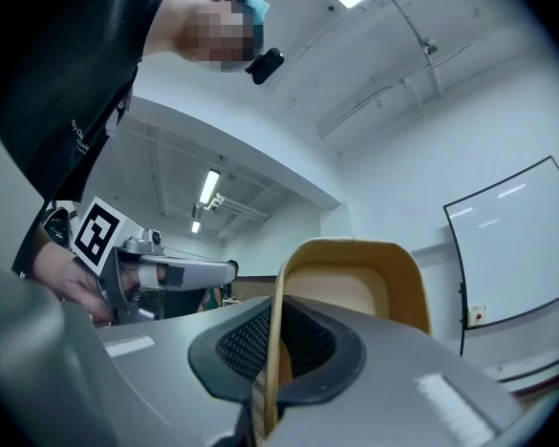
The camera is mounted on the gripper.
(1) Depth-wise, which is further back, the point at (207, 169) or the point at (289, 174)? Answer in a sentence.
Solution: The more distant is the point at (207, 169).
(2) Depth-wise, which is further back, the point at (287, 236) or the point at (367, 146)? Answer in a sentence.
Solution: The more distant is the point at (287, 236).
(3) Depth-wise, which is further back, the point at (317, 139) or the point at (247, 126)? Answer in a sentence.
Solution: The more distant is the point at (317, 139).
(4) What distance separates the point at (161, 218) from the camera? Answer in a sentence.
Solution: The camera is 16.1 ft from the point at (161, 218).
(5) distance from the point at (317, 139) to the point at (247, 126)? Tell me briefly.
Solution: Somewhere around 3.7 ft.
